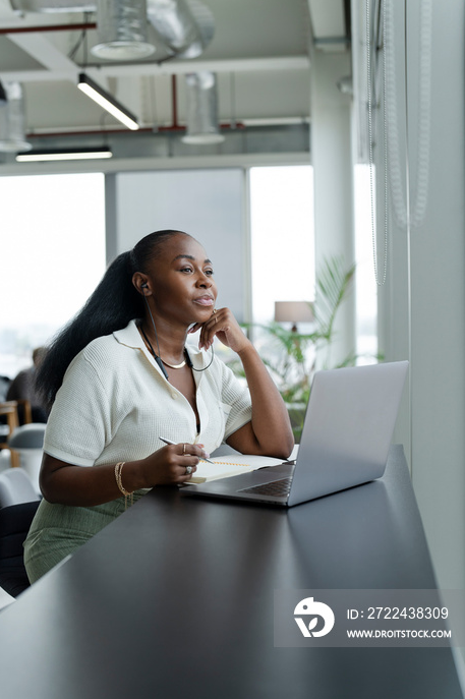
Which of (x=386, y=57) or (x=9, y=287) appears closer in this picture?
(x=386, y=57)

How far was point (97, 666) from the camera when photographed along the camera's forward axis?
0.76 meters

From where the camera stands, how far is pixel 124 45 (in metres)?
5.22

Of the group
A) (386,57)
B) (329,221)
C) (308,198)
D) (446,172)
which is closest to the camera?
(446,172)

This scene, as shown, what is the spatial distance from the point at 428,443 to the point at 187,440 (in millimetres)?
761

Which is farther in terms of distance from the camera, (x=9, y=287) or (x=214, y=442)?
(x=9, y=287)

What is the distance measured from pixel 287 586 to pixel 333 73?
7668 mm

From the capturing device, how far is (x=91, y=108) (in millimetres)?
10501

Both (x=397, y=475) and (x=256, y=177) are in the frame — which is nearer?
(x=397, y=475)

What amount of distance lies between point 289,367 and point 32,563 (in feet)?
16.9

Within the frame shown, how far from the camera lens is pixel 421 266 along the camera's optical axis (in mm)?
2282

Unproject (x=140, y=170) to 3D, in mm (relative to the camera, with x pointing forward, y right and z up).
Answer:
(10618, -1242, 2429)

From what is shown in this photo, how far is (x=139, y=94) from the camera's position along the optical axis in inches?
405

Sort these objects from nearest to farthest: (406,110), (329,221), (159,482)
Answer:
(159,482)
(406,110)
(329,221)

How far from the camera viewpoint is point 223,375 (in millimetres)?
2330

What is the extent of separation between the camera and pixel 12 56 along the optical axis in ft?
27.7

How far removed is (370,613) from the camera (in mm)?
886

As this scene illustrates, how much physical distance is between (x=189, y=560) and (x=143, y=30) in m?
4.87

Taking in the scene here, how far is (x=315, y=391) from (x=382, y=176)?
2.45m

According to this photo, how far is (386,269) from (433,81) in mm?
1722

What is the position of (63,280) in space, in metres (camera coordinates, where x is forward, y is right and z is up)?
(10.90, -2.35, 0.96)

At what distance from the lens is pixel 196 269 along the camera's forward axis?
219 centimetres

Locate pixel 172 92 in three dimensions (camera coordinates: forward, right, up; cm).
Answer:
(1019, -78, 335)
